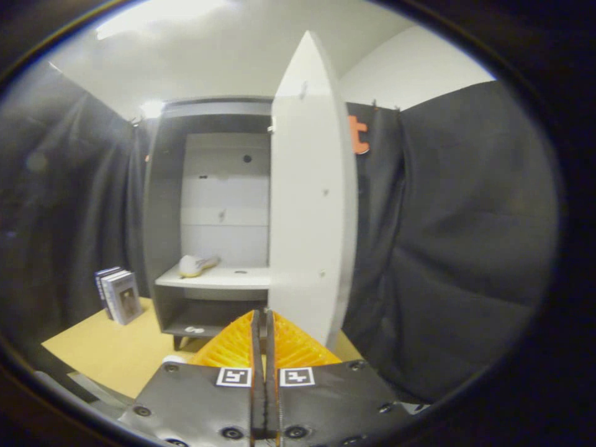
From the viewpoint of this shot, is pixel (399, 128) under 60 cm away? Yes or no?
no

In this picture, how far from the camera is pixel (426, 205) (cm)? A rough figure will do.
89 cm

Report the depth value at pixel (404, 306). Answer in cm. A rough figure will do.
93 cm

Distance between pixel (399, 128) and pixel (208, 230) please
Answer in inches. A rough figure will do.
50 in

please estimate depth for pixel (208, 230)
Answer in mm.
704 mm

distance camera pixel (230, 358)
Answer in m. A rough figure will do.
0.08 m

